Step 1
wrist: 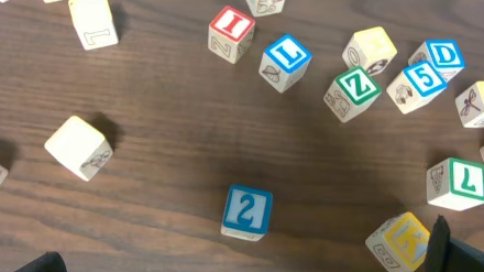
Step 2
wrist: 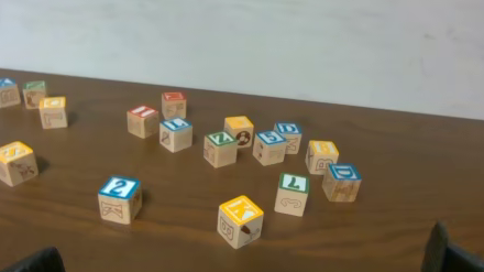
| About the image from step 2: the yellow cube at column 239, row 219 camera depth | 0.311 metres |
